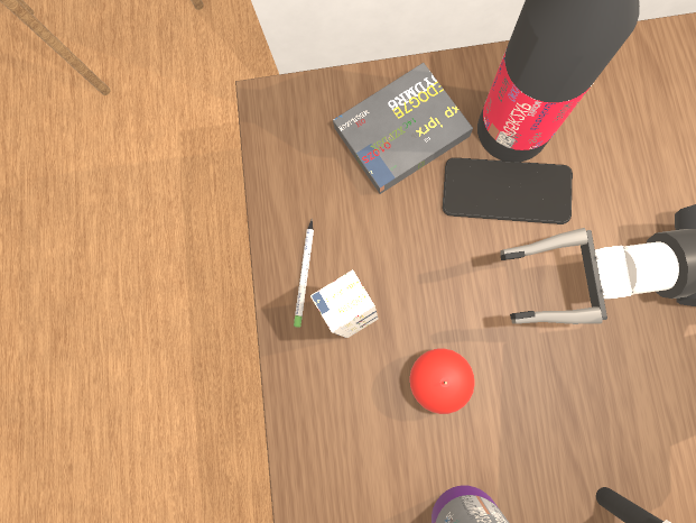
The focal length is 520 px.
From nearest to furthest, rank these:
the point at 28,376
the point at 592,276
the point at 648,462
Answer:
the point at 592,276, the point at 648,462, the point at 28,376

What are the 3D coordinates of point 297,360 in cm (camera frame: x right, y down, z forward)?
(-6.0, 11.7, 61.3)

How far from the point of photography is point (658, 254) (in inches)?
20.30

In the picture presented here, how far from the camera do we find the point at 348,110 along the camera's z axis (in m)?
0.64

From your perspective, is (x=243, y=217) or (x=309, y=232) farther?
(x=243, y=217)

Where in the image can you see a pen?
(304, 275)

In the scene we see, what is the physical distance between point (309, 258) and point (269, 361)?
0.13m

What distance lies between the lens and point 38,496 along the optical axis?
135.1cm

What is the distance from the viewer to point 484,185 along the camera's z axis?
2.049ft

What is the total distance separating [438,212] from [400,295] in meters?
0.11

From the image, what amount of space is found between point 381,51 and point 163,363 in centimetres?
96.2

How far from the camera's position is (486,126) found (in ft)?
1.97

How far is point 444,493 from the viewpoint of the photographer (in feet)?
1.88

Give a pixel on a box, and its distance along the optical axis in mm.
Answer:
[402,128], 626 mm

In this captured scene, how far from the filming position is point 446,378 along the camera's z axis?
535 mm

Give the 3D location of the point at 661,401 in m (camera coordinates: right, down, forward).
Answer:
(0.349, 0.155, 0.576)

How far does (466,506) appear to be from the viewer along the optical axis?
0.50 m

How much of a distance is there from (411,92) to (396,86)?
21 millimetres

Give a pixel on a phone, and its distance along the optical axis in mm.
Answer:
[508, 191], 621 mm

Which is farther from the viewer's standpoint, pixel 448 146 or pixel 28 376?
pixel 28 376
